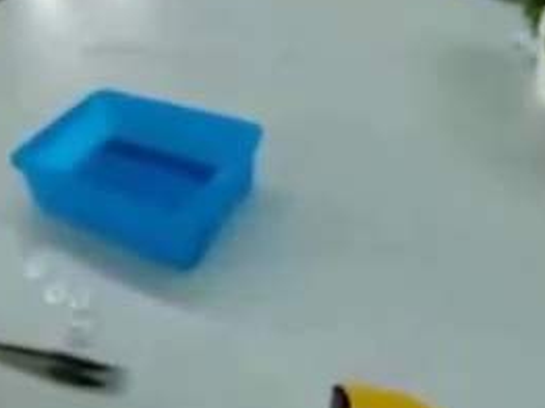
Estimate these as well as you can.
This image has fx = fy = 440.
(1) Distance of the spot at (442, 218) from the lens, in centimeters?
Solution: 35.5 centimetres
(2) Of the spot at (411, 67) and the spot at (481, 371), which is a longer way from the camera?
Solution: the spot at (411, 67)
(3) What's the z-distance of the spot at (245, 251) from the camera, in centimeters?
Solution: 32.0 centimetres
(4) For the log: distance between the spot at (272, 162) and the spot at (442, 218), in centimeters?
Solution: 15.9 centimetres
